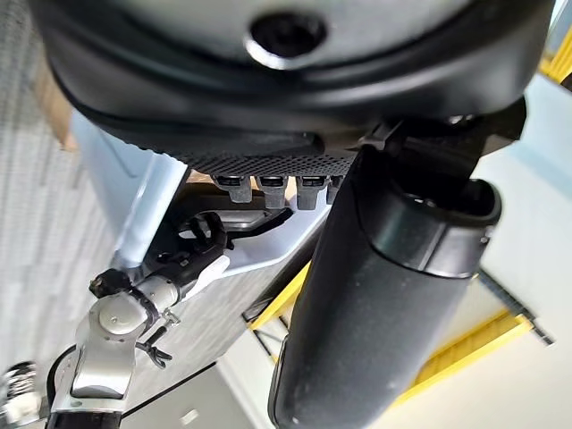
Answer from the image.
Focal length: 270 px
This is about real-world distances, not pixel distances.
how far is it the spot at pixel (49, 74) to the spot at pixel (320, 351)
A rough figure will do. 678 millimetres
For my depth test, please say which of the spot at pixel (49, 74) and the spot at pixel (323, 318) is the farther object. The spot at pixel (49, 74)
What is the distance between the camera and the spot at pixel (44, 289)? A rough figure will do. 829 millimetres
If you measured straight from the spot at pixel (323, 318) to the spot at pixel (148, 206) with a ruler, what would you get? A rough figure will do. 286 millimetres
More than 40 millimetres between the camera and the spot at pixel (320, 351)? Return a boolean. True
